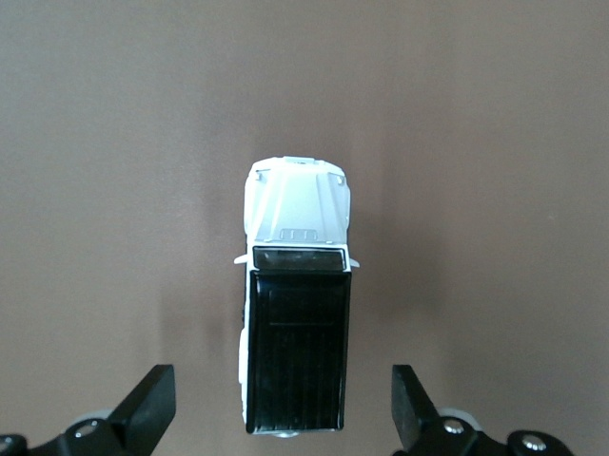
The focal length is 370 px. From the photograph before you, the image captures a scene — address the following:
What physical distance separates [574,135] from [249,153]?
0.625 ft

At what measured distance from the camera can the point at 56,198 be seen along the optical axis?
0.605 ft

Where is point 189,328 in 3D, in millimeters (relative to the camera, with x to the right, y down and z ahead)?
(-63, 51, 197)

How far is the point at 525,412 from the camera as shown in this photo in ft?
0.74

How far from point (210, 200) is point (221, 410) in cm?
11.5

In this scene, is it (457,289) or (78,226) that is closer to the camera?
(78,226)

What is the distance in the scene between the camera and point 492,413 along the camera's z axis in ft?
0.73

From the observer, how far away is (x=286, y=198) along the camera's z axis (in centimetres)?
17.0

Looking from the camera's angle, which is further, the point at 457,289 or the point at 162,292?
the point at 457,289

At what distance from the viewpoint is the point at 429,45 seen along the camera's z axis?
0.20 meters

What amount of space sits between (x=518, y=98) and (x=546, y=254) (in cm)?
9.4

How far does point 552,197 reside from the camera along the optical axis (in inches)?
8.56

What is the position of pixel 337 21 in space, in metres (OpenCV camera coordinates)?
(0.016, -0.113, 0.196)

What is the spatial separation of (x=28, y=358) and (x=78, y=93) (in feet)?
0.45

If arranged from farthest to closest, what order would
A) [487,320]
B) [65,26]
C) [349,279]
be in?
[487,320], [65,26], [349,279]

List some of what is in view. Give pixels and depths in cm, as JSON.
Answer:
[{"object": "white jeep toy", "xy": [297, 327], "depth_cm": 15.3}]

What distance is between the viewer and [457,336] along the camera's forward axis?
0.22 m

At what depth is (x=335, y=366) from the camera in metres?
0.15
